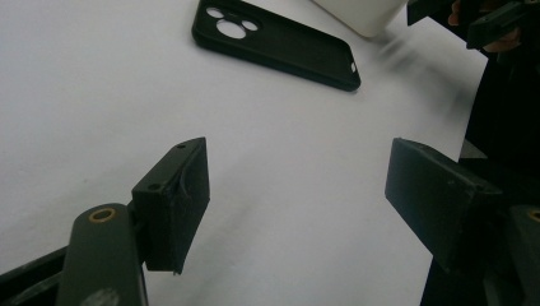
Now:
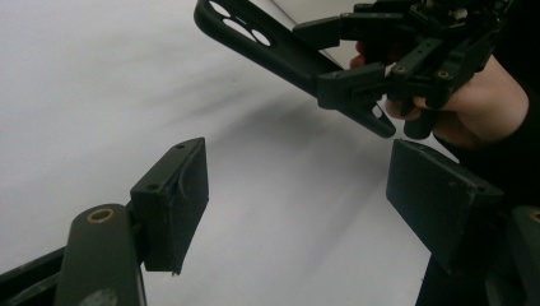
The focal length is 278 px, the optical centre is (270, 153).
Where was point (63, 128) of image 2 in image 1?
[60, 66]
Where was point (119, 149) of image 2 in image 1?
[118, 85]
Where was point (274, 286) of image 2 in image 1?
[287, 208]
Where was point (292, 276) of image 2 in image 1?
[305, 200]
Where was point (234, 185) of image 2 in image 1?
[238, 118]
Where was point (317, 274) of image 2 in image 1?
[333, 200]
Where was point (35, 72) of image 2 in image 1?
[29, 18]
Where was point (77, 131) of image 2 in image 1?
[74, 69]
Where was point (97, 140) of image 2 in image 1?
[95, 77]
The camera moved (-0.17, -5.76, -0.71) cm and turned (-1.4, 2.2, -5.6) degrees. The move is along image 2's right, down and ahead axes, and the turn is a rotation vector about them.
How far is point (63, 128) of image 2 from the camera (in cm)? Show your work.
Same point in image 1: (60, 66)
Lens distortion: small
With the camera's turn undone = (60, 66) rotated by (1.4, -2.2, 5.6) degrees = (51, 34)
Parallax in y = 34 - 128 = -94 px
Pixels from centre = 34 - 153 = -119 px
Depth = (focal length * move down - pixels from centre * move ahead) / parallax = (278 * (-5.76) - (-119) * (-0.71)) / (-94) = (-1601.28 - 84.49) / (-94) = -1685.77 / (-94) = 17.9 cm
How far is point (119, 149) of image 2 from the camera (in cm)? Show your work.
Same point in image 1: (118, 85)
Lens distortion: small
With the camera's turn undone = (118, 85) rotated by (1.4, -2.2, 5.6) degrees = (111, 61)
Parallax in y = 61 - 149 = -88 px
Pixels from centre = 61 - 153 = -92 px
Depth = (focal length * move down - pixels from centre * move ahead) / parallax = (278 * (-5.76) - (-92) * (-0.71)) / (-88) = (-1601.28 - 65.32) / (-88) = -1666.6 / (-88) = 18.9 cm
